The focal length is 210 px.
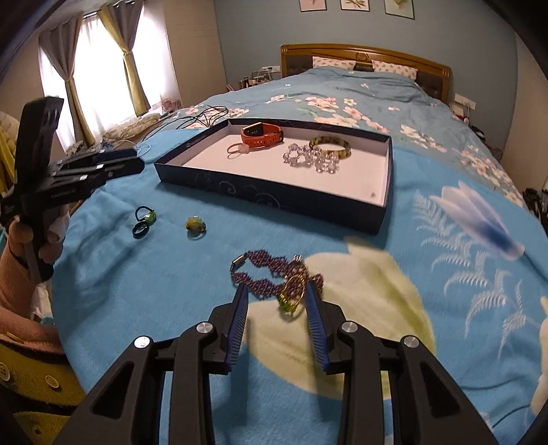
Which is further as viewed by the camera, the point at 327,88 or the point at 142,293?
the point at 327,88

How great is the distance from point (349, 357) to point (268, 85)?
1674 millimetres

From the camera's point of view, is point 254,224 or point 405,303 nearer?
point 405,303

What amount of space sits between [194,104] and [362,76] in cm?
195.0

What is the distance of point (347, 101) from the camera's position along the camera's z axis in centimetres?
73.4

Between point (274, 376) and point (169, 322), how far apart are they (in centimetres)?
8.4

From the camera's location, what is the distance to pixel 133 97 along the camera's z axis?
1.606 metres

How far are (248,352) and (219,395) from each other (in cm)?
3.5

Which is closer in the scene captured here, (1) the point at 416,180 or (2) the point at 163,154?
(1) the point at 416,180

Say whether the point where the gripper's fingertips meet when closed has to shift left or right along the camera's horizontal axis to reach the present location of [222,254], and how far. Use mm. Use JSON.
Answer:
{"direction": "left", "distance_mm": 45}

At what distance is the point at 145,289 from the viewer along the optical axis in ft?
0.499

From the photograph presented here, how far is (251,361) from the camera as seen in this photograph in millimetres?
112

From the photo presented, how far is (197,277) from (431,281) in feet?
0.613

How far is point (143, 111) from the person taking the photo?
178.2cm

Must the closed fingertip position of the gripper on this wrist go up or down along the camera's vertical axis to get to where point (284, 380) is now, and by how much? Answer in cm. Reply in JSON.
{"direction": "down", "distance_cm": 4.7}

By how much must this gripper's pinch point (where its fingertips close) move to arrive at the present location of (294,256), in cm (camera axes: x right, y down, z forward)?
(1.4, -2.1, 3.3)

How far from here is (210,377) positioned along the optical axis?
105mm

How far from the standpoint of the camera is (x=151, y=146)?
0.407 meters

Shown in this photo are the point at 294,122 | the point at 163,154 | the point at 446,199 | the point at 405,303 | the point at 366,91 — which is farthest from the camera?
the point at 366,91

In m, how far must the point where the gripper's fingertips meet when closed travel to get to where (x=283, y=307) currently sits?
0.012

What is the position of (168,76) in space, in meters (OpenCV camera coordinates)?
(-1.257, -1.891, 1.690)

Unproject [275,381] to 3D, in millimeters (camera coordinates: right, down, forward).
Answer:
(0, 84, 102)

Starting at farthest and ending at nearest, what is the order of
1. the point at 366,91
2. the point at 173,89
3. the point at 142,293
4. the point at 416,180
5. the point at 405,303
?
1. the point at 173,89
2. the point at 366,91
3. the point at 416,180
4. the point at 142,293
5. the point at 405,303

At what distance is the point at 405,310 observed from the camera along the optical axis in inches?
4.69

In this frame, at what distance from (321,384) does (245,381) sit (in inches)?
1.77

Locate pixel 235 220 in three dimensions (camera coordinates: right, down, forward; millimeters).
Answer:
(-38, -16, 198)

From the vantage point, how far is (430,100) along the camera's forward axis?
1.063 metres
